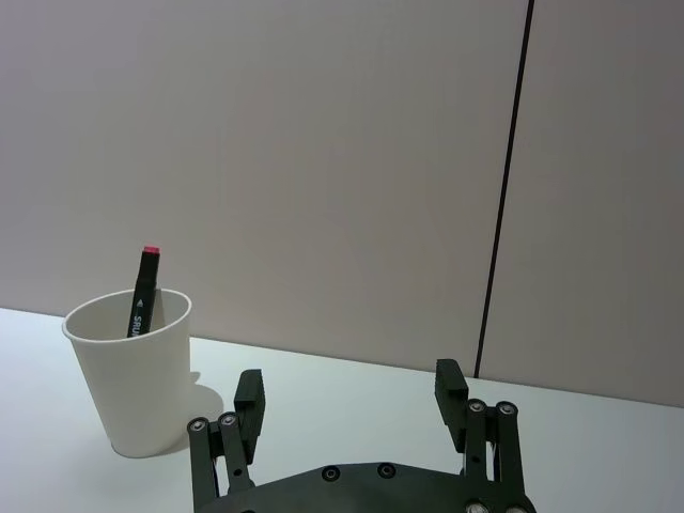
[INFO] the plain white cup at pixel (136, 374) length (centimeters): 13
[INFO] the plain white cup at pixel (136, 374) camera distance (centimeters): 30
